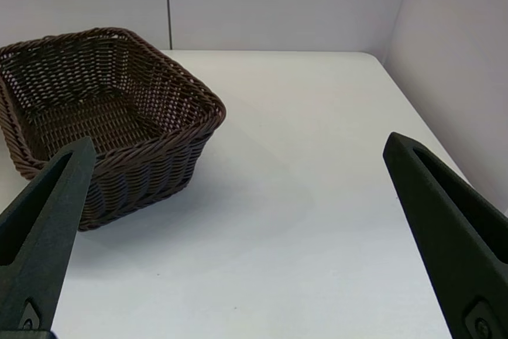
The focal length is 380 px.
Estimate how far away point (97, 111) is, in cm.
51.8
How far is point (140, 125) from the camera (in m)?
0.49
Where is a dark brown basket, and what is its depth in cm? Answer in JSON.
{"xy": [87, 83], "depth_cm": 53.5}
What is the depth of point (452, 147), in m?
0.52
